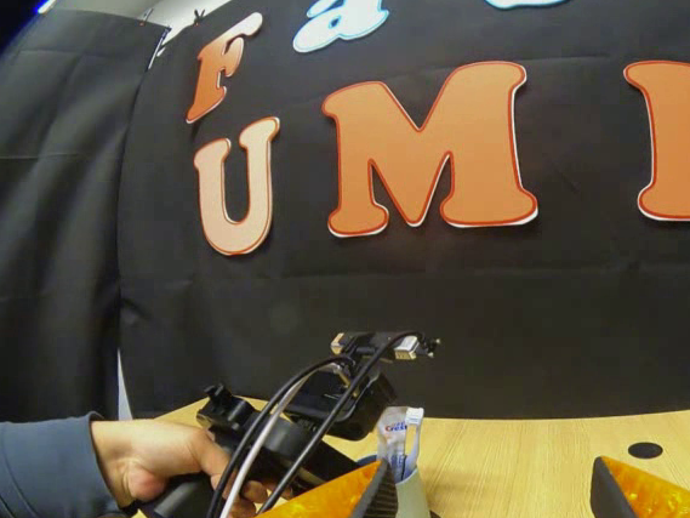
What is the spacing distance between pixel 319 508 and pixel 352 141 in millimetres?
633

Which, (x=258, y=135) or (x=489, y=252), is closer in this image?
(x=489, y=252)

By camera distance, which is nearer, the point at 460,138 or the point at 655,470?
the point at 655,470

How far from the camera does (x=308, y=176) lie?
2.330 feet

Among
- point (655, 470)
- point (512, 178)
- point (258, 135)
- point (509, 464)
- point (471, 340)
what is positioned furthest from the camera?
point (258, 135)

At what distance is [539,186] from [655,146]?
0.624 feet

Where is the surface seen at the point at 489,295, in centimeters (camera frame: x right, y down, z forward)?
(21.8, 6.2, 55.4)

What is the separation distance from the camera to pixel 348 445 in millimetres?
559

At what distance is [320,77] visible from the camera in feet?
2.273

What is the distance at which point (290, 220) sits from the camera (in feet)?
2.427

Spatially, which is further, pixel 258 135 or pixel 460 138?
pixel 258 135

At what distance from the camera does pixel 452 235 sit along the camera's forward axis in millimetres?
573

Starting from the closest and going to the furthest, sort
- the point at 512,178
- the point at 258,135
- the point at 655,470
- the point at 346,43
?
the point at 655,470 → the point at 512,178 → the point at 346,43 → the point at 258,135

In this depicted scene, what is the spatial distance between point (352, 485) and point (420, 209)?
1.710ft

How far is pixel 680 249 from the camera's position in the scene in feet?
1.275

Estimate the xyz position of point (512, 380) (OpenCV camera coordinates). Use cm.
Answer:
(26.0, 22.2, 54.7)

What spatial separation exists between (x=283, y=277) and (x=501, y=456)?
1.749 feet

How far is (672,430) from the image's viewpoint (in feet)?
1.181

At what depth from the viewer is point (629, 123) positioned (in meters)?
0.409

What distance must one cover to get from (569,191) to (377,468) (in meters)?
0.498

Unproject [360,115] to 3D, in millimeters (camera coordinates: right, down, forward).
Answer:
(9, -281, 638)

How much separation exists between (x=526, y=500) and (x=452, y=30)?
800 millimetres

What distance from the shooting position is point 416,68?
0.584 metres
